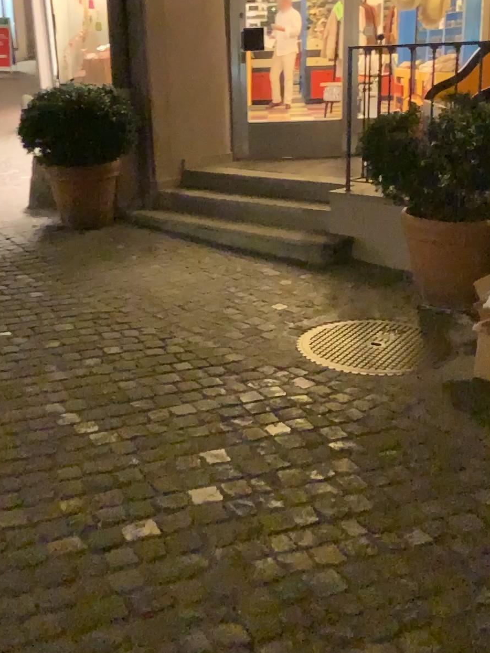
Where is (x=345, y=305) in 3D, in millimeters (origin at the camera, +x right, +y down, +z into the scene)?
(520, -108, 4588)

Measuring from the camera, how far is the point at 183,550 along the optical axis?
8.11 ft

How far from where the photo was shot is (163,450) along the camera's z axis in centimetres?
303

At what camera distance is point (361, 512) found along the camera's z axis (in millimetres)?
2662

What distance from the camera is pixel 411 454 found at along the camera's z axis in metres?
3.02

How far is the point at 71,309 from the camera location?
450cm

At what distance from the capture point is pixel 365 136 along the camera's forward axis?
4.40 meters

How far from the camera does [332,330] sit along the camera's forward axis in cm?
421

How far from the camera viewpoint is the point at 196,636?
2115mm

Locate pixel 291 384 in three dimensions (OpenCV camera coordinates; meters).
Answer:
(0.19, 0.24, 3.59)

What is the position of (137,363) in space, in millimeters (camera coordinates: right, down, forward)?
(-464, 161, 3792)

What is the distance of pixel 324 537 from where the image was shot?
2.53m
